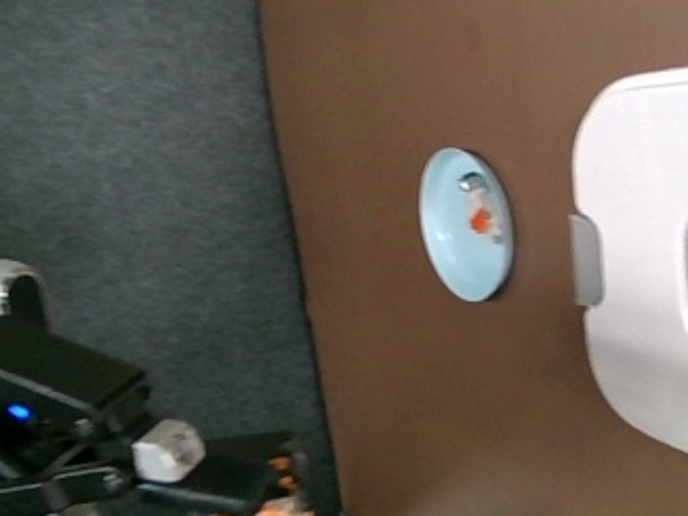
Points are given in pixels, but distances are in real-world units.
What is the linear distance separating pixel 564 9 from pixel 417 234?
43.0 centimetres

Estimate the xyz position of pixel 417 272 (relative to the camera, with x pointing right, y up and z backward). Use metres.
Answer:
(0.105, -0.021, -1.143)

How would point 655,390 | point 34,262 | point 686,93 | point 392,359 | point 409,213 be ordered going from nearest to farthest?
point 686,93 → point 655,390 → point 409,213 → point 392,359 → point 34,262

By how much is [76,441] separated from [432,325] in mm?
863

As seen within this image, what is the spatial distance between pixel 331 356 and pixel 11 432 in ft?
4.081

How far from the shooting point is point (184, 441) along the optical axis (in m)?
0.295

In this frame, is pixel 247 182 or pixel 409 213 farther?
pixel 247 182

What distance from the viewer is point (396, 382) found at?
4.205 ft

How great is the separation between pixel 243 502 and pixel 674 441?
333mm

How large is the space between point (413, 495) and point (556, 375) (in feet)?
1.732

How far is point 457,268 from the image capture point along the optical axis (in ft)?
3.313

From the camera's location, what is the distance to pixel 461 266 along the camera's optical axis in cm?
99.9

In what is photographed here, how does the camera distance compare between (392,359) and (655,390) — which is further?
(392,359)

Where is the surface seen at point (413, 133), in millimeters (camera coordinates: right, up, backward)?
(93, 162, -1078)

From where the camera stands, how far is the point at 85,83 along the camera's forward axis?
4.798 feet

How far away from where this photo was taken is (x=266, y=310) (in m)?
1.624

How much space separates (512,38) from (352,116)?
1.436 feet

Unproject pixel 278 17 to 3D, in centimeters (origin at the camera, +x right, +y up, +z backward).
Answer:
(-10.7, 40.9, -144.8)

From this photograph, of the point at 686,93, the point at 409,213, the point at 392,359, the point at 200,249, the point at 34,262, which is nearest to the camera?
the point at 686,93

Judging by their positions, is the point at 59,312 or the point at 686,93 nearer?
the point at 686,93

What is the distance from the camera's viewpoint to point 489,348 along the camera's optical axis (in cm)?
100.0

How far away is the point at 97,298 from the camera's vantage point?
59.57 inches

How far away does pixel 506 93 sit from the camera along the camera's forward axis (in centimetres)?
86.8
